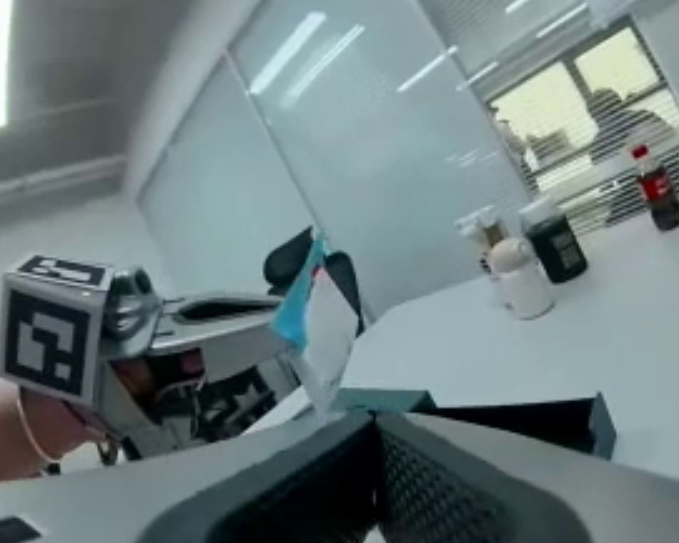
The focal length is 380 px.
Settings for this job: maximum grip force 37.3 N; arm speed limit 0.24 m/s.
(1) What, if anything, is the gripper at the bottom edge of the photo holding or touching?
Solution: A thin blue and white item is close to the tips of its jaws, but it is not clear whether they are touching it.
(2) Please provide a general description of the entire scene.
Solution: The photo shows a tilted view of a bright, office-like room with a white work surface, pale glossy wall panels and a window with blinds. Several bottles and containers stand on the surface near a dark open-topped container, and the camera's dark, textured jaws are visible at the bottom. On the left, a hand is beside another gripper-like device fitted with a cube bearing black and white markers.
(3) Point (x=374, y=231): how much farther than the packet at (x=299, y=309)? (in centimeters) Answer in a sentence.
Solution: With the packet at (x=299, y=309) set to zero depth, point (x=374, y=231) sits at 160 cm.
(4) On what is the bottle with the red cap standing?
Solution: On the white work surface.
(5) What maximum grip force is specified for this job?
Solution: 37.3 N
